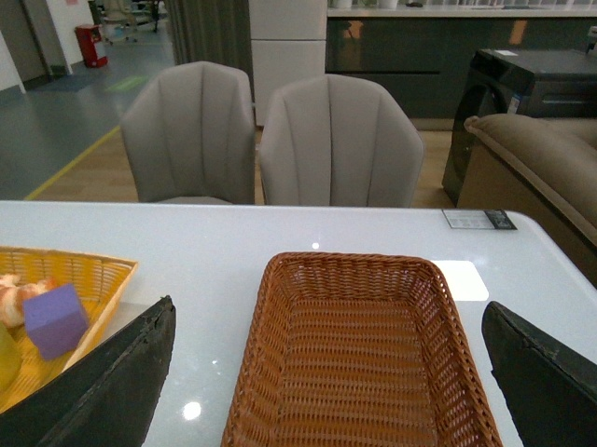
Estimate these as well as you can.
the surface at x=276, y=431 or the brown basket located at x=359, y=353 in front:
The surface at x=276, y=431
the surface at x=377, y=292 z distance from camera:
55.5 cm
